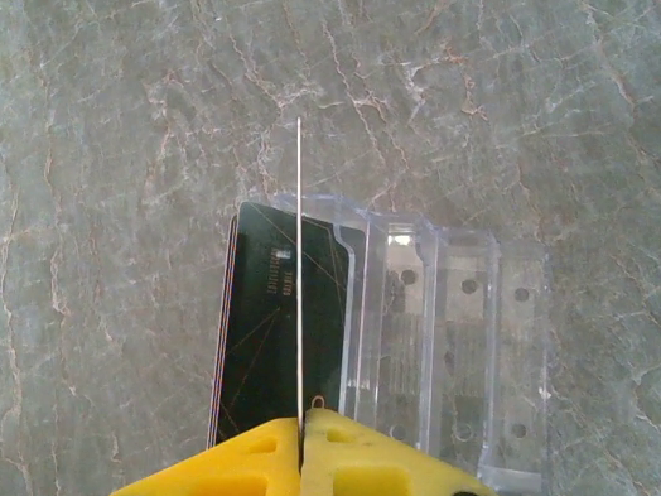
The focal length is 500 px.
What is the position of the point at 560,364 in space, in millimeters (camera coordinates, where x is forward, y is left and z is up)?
(227, -103, -52)

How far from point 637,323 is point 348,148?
0.16 meters

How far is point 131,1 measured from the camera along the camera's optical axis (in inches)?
12.73

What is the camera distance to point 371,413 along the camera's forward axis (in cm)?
23.8

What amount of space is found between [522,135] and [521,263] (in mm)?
64

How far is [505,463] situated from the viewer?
0.731ft

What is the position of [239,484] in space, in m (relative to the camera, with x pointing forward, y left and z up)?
(0.070, 0.013, -0.034)

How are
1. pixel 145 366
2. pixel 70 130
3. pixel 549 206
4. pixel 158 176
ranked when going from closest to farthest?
pixel 549 206
pixel 145 366
pixel 158 176
pixel 70 130

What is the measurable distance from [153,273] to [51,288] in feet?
0.24

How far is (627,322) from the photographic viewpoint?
0.736ft

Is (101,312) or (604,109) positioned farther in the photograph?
(101,312)

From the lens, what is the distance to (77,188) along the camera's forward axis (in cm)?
30.5

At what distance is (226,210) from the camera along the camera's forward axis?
0.915 ft

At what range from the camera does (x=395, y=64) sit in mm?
272

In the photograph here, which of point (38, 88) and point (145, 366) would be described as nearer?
point (145, 366)

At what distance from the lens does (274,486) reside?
6.7 cm

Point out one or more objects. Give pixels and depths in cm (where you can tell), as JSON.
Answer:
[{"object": "clear acrylic rack", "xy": [462, 343]}, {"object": "thin card", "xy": [266, 356], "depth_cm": 15.1}, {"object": "black card", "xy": [265, 331], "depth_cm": 15.1}]

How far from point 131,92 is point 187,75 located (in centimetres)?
4.0
